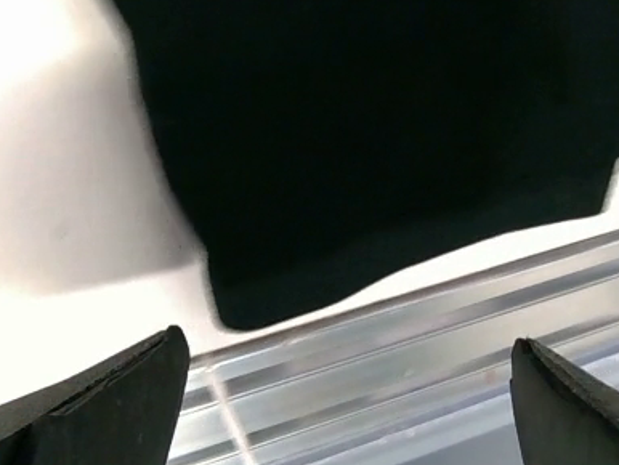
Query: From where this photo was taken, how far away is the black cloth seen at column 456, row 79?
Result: 15.5 cm
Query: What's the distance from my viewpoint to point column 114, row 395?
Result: 11.2 cm
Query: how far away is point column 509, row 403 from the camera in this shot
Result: 25.7 cm
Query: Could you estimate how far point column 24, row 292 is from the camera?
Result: 16.7 cm
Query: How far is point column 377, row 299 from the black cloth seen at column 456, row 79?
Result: 7.9 cm
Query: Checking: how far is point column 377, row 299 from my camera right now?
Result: 20.4 cm
